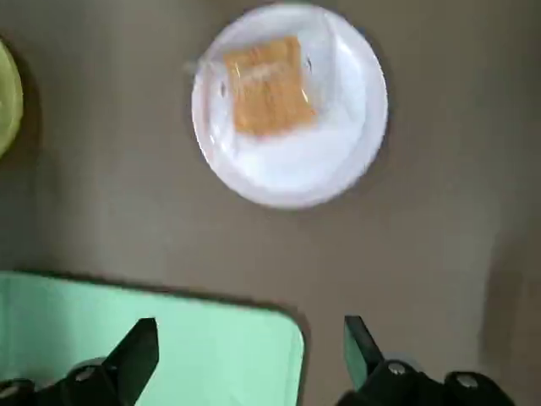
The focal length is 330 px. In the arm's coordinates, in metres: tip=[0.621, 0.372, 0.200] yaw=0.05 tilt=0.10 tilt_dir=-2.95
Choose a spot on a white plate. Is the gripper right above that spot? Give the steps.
White plate: at (338, 161)
Spot straight below the gripper: (281, 232)
Gap right in the picture ≈ 0.057 m
Gap up in the picture ≈ 0.074 m
Picture right, in the arm's axes = (cos(yaw), sin(yaw)) = (cos(0.05), sin(0.05)) = (0.999, 0.050)
Picture up, in the arm's axes = (-sin(yaw), cos(yaw)) = (-0.050, 0.999)
Move = gap right * picture right + gap up * picture up = 0.057 * (0.999, 0.050) + 0.074 * (-0.050, 0.999) = (0.053, 0.077) m
Target = tip + move = (0.621, 0.372) + (0.053, 0.077) = (0.674, 0.449) m
Distance to move = sqrt(0.053^2 + 0.077^2) = 0.093 m
Lined up (within 0.02 m)? 0.093 >= 0.02, so no
